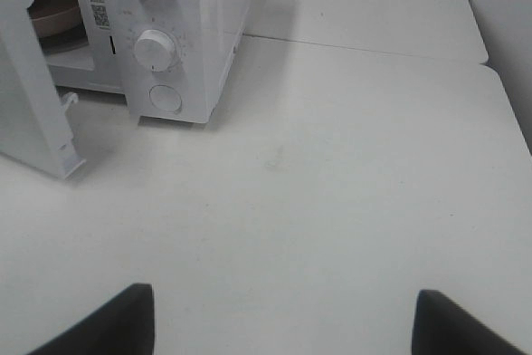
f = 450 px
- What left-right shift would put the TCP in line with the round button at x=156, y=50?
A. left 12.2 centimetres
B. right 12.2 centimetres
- A
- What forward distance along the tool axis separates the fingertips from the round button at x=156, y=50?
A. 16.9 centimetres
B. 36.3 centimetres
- B
